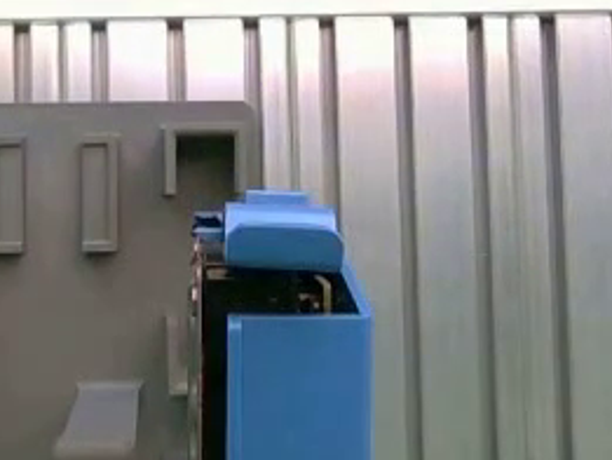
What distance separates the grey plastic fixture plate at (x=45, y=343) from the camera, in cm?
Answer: 46.0 centimetres.
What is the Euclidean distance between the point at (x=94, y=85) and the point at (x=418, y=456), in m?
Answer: 0.255 metres.
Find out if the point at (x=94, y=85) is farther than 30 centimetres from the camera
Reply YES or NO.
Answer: YES.
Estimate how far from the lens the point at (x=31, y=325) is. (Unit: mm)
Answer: 458 millimetres.
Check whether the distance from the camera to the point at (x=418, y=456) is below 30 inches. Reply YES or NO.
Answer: YES.
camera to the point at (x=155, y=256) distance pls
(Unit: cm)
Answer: 46.5 centimetres.
